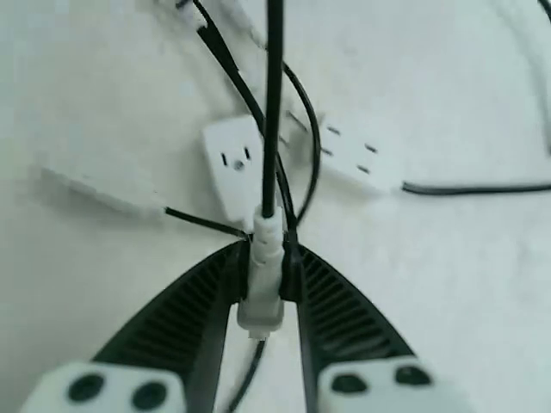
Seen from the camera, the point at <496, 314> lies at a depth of 21.6 cm.
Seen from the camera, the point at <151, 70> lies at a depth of 21.3 cm.
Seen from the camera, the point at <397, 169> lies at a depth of 21.9 cm.
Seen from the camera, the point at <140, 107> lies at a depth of 21.0 cm.
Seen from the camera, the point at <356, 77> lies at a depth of 22.7 cm.
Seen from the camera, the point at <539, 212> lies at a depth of 22.9 cm.
